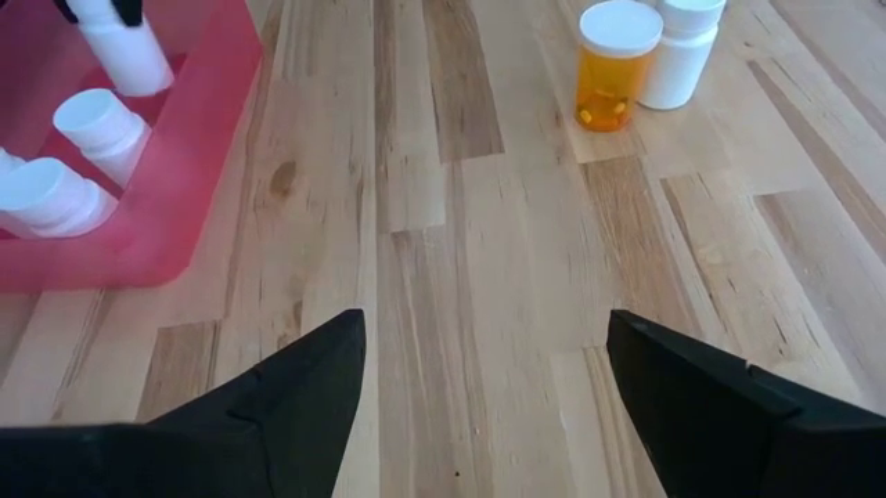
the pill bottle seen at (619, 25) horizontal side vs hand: Right
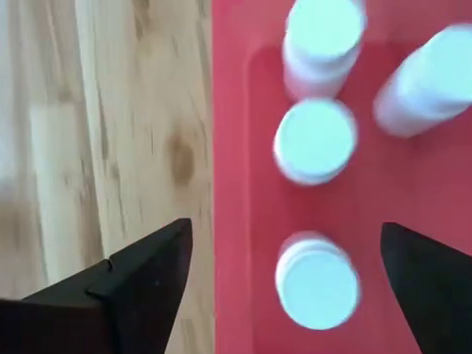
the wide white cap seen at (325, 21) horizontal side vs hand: Right
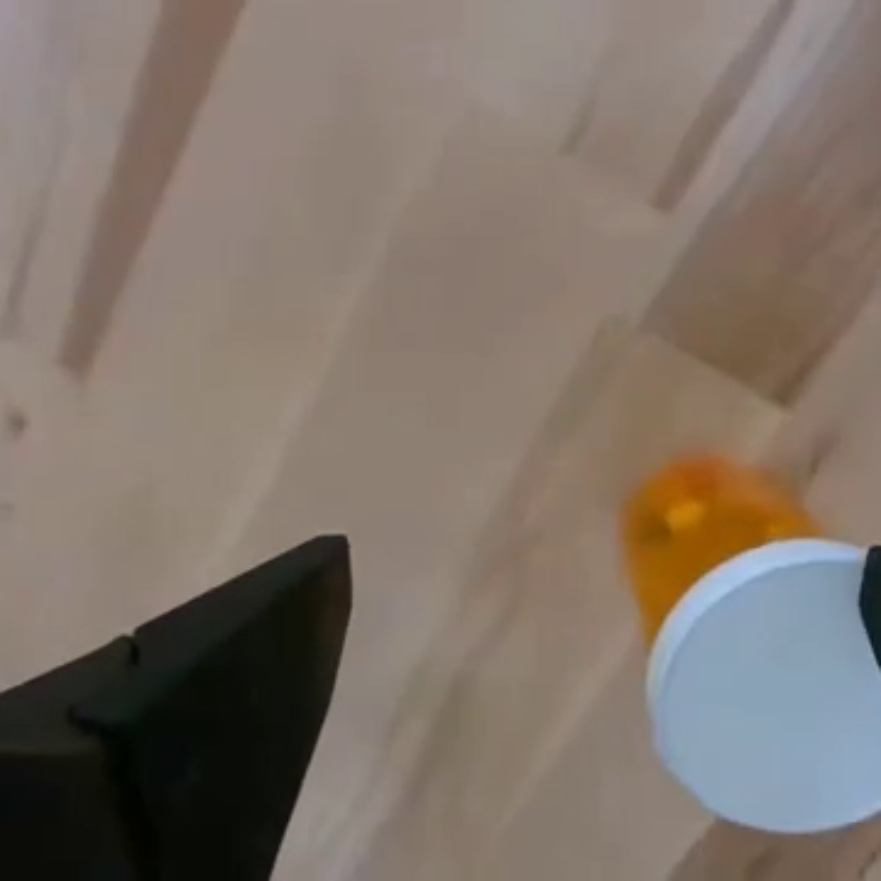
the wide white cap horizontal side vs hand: Right
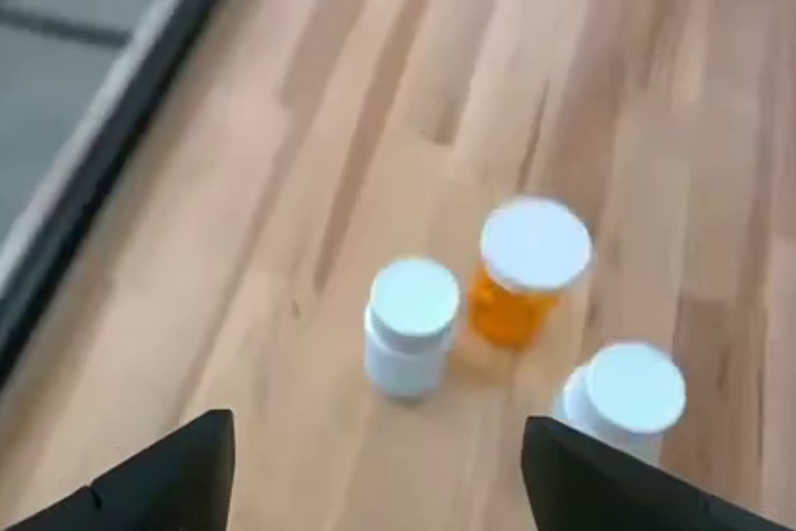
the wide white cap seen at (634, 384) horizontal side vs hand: Right
